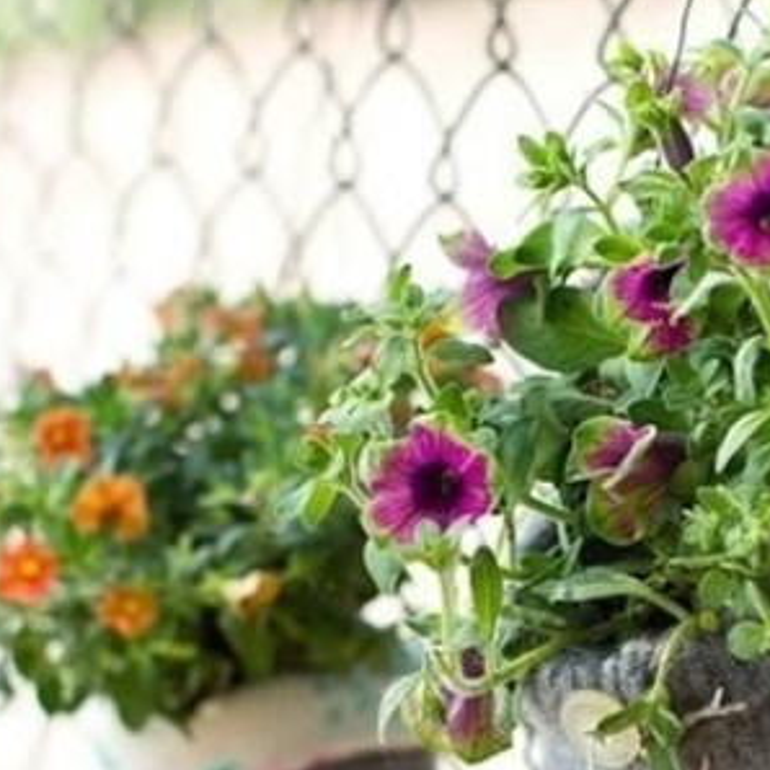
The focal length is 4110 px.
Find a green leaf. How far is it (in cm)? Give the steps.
Location: (611, 590)
Opposite edges: (551, 582), (688, 613)
Size in the image = √((688 - 551)² + (613 - 582)²) = 140 px
Real size ≈ 4.7 cm
Distance from the camera = focal length × real size / size in the image = 4110 × 4.7 / 140 = 138.0 cm
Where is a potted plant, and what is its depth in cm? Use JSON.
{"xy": [766, 662], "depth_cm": 137.0}
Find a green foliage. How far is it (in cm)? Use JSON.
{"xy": [768, 481], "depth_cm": 132.8}
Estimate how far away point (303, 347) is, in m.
1.85
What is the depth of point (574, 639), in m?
1.39
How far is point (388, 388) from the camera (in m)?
1.38
